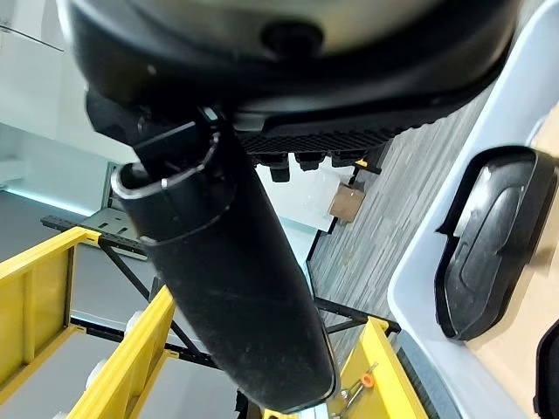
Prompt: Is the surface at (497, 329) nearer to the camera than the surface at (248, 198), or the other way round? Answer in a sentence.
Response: The surface at (248, 198) is closest.

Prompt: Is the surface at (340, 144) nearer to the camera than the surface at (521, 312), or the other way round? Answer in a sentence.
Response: The surface at (340, 144) is closest.

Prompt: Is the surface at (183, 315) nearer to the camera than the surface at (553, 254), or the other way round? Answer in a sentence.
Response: The surface at (183, 315) is closest.

